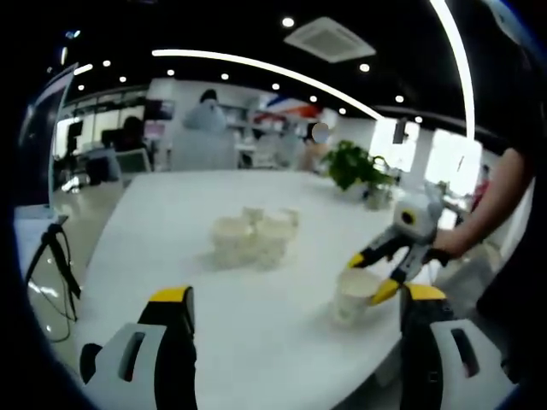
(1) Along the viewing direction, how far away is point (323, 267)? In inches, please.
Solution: roughly 15.4 inches
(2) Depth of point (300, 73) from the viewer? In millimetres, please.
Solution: roughly 3323 millimetres
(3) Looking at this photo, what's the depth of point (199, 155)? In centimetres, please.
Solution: roughly 100.8 centimetres
